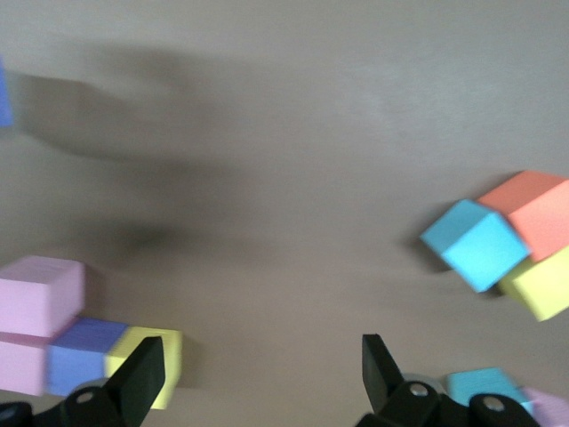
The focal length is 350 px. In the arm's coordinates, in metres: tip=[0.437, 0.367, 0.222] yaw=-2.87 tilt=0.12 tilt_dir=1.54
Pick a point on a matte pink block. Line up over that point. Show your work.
Matte pink block: pixel (22, 351)
Going straight down, the gripper lands at: (281, 223)
Offset right in the picture ≈ -0.262 m
Offset up in the picture ≈ -0.116 m
Picture right, in the arm's axes = (cos(yaw), sin(yaw)) = (cos(-2.87), sin(-2.87)) = (-0.963, -0.268)
Picture up, in the arm's axes = (-sin(yaw), cos(yaw)) = (0.268, -0.963)
Move = offset right × picture right + offset up × picture up = -0.262 × (-0.963, -0.268) + (-0.116) × (0.268, -0.963) = (0.221, 0.182) m
Goal = tip + move = (0.437, 0.367) + (0.221, 0.182) = (0.658, 0.549) m
Distance to move = √(0.221² + 0.182²) = 0.286 m
Lined up already (within 0.02 m)? 0.286 ≥ 0.02, so no
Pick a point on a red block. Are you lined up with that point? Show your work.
Red block: pixel (532, 199)
Going straight down, the gripper lands at: (281, 223)
Offset right in the picture ≈ 0.237 m
Offset up in the picture ≈ 0.035 m
Picture right, in the arm's axes = (cos(yaw), sin(yaw)) = (cos(-2.87), sin(-2.87)) = (-0.963, -0.268)
Picture up, in the arm's axes = (-sin(yaw), cos(yaw)) = (0.268, -0.963)
Move = offset right × picture right + offset up × picture up = 0.237 × (-0.963, -0.268) + 0.035 × (0.268, -0.963) = (-0.219, -0.097) m
Goal = tip + move = (0.437, 0.367) + (-0.219, -0.097) = (0.218, 0.270) m
Distance to move = √((-0.219)² + (-0.097)²) = 0.240 m
Lined up (within 0.02 m)? 0.240 ≥ 0.02, so no
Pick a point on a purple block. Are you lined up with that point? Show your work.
Purple block: pixel (552, 408)
Going straight down, the gripper lands at: (281, 223)
Offset right in the picture ≈ 0.322 m
Offset up in the picture ≈ -0.227 m
Picture right, in the arm's axes = (cos(yaw), sin(yaw)) = (cos(-2.87), sin(-2.87)) = (-0.963, -0.268)
Picture up, in the arm's axes = (-sin(yaw), cos(yaw)) = (0.268, -0.963)
Move = offset right × picture right + offset up × picture up = 0.322 × (-0.963, -0.268) + (-0.227) × (0.268, -0.963) = (-0.371, 0.132) m
Goal = tip + move = (0.437, 0.367) + (-0.371, 0.132) = (0.066, 0.499) m
Distance to move = √((-0.371)² + 0.132²) = 0.394 m
Lined up (within 0.02 m)? 0.394 ≥ 0.02, so no
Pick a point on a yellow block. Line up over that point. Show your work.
Yellow block: pixel (538, 285)
Going straight down, the gripper lands at: (281, 223)
Offset right in the picture ≈ 0.257 m
Offset up in the picture ≈ -0.053 m
Picture right, in the arm's axes = (cos(yaw), sin(yaw)) = (cos(-2.87), sin(-2.87)) = (-0.963, -0.268)
Picture up, in the arm's axes = (-sin(yaw), cos(yaw)) = (0.268, -0.963)
Move = offset right × picture right + offset up × picture up = 0.257 × (-0.963, -0.268) + (-0.053) × (0.268, -0.963) = (-0.262, -0.018) m
Goal = tip + move = (0.437, 0.367) + (-0.262, -0.018) = (0.175, 0.349) m
Distance to move = √((-0.262)² + (-0.018)²) = 0.263 m
Lined up already (within 0.02 m)? 0.263 ≥ 0.02, so no
